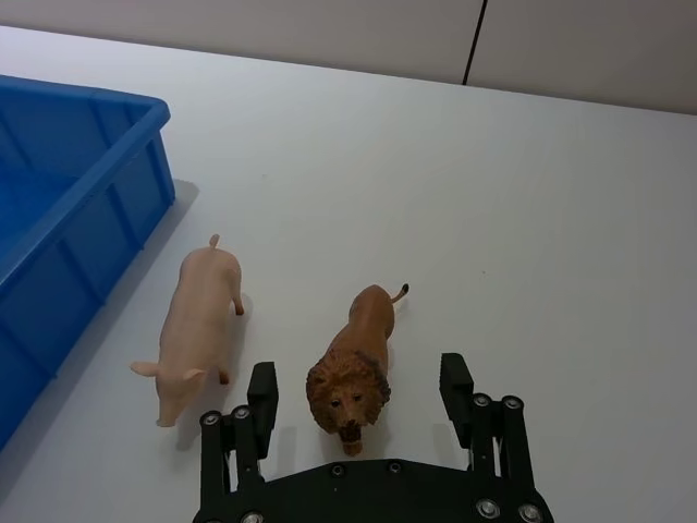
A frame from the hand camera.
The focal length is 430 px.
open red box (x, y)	No open red box in view.
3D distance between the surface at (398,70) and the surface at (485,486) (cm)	47.9
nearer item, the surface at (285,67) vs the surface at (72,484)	surface at (72,484)
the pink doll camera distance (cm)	19.3
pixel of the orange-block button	Not in view.
